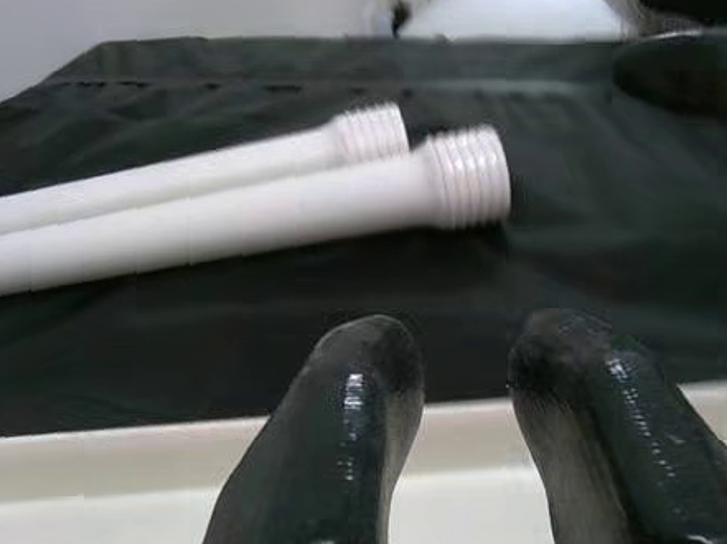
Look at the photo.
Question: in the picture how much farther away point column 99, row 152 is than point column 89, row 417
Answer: 7.7 inches

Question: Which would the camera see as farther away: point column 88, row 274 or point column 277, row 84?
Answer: Point column 277, row 84

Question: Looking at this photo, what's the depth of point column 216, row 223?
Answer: 12.5 inches

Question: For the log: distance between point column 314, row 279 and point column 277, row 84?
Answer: 9.9 inches

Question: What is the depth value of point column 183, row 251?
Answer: 12.7 inches

